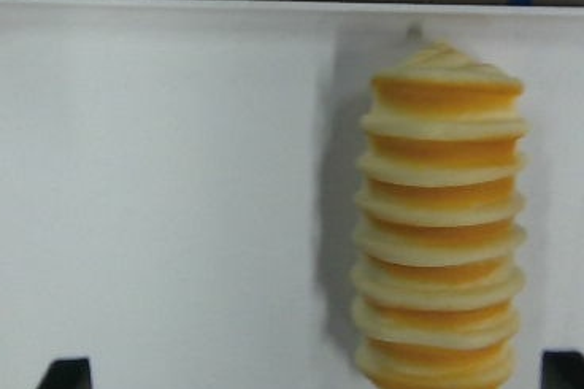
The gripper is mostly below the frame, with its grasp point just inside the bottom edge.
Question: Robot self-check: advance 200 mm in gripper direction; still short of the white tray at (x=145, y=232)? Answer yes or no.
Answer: no

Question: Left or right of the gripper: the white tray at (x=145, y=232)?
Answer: Left, no doubt.

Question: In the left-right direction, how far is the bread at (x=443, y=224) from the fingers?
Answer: It comes to 5.6 cm right.

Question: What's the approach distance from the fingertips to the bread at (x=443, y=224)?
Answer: About 11.1 cm.

